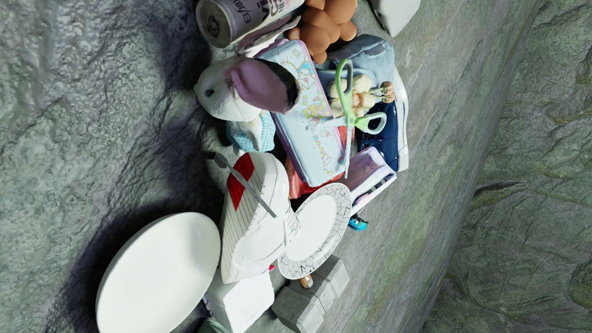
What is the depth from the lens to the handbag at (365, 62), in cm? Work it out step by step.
Edges: (315, 69), (394, 55)
Actual size parallel to the image plane ≈ 13.0 cm
Size in the image = √((394 - 315)² + (69 - 55)²) = 80 px
Focal length ≈ 420 px
Depth = focal length × actual size / size in the image = 420 × 13.0 / 80 = 68.2 cm
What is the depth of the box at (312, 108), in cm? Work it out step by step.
Edges: (275, 43), (326, 182)
Actual size parallel to the image plane ≈ 20.6 cm
Size in the image = √((326 - 275)² + (182 - 43)²) = 148 px
Depth = focal length × actual size / size in the image = 420 × 20.6 / 148 = 58.5 cm
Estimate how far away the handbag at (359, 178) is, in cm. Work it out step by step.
Edges: (323, 189), (372, 146)
Actual size parallel to the image plane ≈ 12.9 cm
Size in the image = √((372 - 323)² + (189 - 146)²) = 65 px
Depth = focal length × actual size / size in the image = 420 × 12.9 / 65 = 83.4 cm
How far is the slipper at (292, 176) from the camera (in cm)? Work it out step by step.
Edges: (287, 174), (355, 134)
Actual size parallel to the image plane ≈ 13.6 cm
Size in the image = √((355 - 287)² + (174 - 134)²) = 79 px
Depth = focal length × actual size / size in the image = 420 × 13.6 / 79 = 72.3 cm
